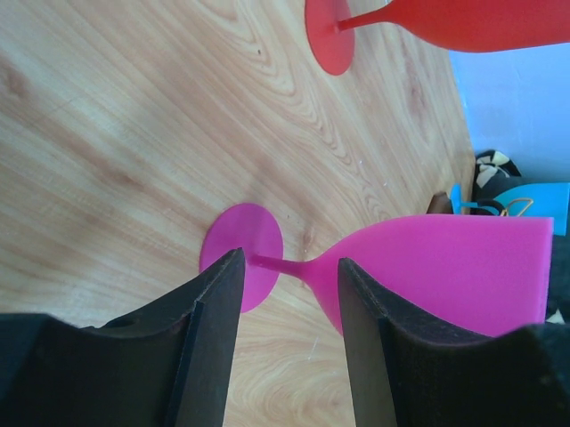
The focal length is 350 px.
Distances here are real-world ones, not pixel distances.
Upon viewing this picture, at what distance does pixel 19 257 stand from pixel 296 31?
0.749 feet

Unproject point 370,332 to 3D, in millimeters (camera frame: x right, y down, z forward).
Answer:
(19, 28, 85)

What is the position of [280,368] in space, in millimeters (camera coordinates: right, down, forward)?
(-8, 121, 276)

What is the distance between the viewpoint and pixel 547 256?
0.380 feet

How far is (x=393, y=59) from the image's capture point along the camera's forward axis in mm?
394

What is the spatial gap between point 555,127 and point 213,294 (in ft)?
2.44

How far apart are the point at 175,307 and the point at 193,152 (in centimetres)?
13.0

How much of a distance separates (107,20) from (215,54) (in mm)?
63

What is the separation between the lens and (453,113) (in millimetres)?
595

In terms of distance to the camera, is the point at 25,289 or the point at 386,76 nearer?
the point at 25,289

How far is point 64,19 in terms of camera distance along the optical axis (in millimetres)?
145

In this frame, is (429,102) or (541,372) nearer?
(541,372)

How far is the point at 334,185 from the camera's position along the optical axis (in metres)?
0.32

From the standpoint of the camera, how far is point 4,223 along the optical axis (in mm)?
134

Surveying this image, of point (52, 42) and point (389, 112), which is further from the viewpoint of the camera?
point (389, 112)

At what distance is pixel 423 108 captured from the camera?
48.1 cm

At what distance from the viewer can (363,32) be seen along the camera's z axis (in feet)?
1.11

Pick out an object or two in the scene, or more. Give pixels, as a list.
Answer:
- pink wine glass (427, 267)
